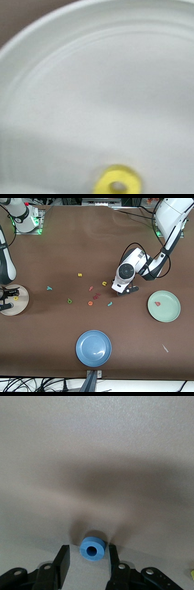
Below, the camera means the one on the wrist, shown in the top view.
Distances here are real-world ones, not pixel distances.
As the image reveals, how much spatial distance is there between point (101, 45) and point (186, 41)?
0.043 meters

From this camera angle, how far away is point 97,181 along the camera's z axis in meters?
0.206

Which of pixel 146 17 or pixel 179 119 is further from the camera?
pixel 179 119

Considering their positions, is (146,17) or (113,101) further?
(113,101)

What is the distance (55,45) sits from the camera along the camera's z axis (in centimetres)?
17.7

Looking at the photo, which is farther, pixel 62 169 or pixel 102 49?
pixel 62 169

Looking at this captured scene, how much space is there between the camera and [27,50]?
17.4cm

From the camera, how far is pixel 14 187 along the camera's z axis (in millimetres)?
211

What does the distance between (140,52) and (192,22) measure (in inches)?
1.18

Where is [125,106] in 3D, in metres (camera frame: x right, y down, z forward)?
(0.016, 0.005, 0.194)

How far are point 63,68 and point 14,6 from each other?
4.2 cm

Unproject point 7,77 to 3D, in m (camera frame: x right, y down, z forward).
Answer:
(-0.044, -0.010, 0.181)

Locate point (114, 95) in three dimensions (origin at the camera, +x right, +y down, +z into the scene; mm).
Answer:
(10, -1, 192)

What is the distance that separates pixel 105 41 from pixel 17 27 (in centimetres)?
4.9

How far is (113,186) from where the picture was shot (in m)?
0.207

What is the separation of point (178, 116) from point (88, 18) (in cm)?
7.2

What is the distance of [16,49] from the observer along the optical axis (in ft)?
0.564

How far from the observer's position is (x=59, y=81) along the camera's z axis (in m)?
0.191

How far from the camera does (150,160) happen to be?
202mm

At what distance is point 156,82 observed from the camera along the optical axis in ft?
0.617
